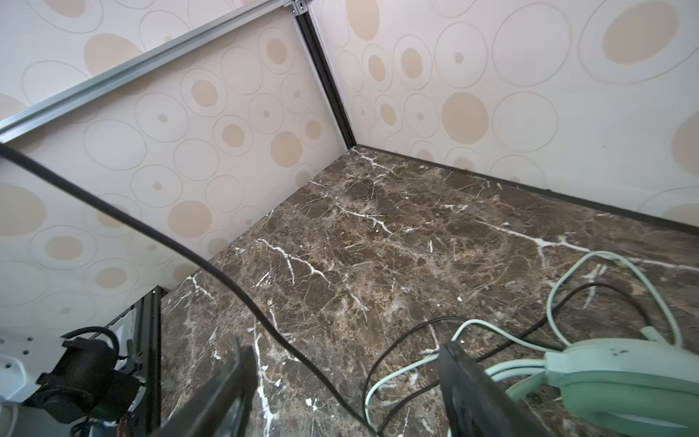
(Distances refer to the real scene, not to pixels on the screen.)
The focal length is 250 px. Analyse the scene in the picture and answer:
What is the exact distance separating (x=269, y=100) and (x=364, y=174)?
0.343 meters

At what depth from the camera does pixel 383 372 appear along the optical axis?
0.328 metres

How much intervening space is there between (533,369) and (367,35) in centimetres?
64.2

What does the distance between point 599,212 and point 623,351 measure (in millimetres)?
265

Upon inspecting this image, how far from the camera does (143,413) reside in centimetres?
41.2

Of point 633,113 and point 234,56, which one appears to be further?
point 234,56

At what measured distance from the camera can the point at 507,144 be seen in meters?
0.470

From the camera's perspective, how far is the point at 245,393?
8.6cm

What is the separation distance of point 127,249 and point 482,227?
0.828m

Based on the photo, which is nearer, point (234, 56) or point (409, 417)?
point (409, 417)

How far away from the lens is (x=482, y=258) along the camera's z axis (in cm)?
38.7

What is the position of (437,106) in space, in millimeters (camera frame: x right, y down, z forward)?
(196, -225, 540)

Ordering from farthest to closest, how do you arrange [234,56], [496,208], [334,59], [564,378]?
[334,59] → [234,56] → [496,208] → [564,378]

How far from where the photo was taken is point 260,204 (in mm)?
792

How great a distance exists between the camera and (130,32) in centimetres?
51.3

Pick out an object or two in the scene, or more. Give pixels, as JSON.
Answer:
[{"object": "thin cable", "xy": [166, 242]}]

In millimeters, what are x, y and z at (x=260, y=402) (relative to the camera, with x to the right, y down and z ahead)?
(-132, 259, 362)

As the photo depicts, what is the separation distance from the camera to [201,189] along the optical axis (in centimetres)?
68.0
